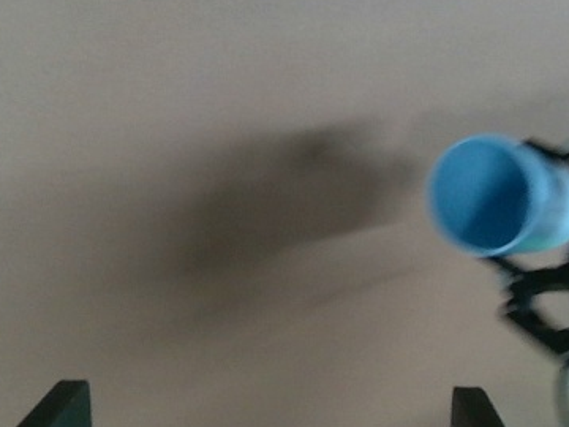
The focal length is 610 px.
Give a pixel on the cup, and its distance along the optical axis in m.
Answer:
[503,198], 0.349 m

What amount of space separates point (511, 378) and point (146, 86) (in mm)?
533

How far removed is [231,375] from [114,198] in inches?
7.60

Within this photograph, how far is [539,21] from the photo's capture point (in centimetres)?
54.1

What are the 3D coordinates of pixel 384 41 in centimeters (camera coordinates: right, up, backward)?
(8.1, 13.8, -48.3)

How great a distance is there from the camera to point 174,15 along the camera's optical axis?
41.0 centimetres

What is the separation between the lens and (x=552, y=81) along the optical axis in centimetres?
57.3

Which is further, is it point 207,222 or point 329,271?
point 329,271

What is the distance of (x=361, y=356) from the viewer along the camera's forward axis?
0.590 m

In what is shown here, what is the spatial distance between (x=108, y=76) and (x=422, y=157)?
27.7 cm

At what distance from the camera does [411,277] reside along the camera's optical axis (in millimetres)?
584

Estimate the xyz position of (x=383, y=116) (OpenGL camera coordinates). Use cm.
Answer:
(8.3, 8.1, -50.7)

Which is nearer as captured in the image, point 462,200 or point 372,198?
point 462,200

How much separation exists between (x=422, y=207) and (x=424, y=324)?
0.129 metres

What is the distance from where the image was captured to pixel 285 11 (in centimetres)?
44.0

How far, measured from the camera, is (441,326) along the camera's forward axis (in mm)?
624

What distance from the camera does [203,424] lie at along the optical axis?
1.768ft

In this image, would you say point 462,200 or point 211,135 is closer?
point 462,200
